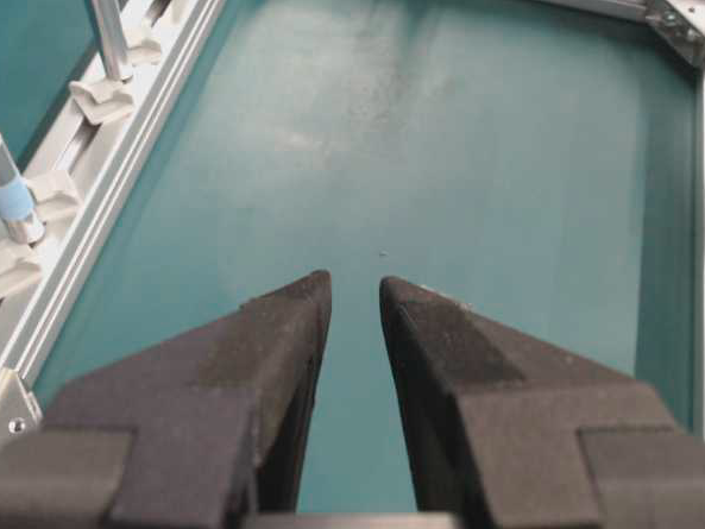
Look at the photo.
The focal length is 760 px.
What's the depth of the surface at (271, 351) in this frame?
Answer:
The surface at (271, 351) sits about 9.6 cm away.
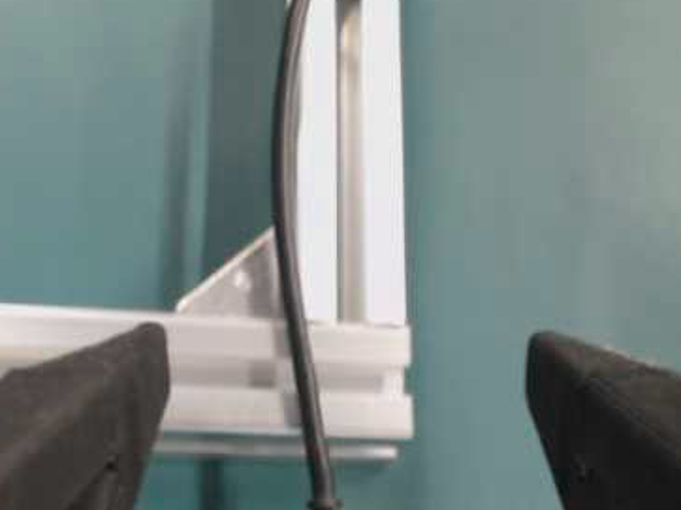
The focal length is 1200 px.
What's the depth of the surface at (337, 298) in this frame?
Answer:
The surface at (337, 298) sits about 31.6 cm away.
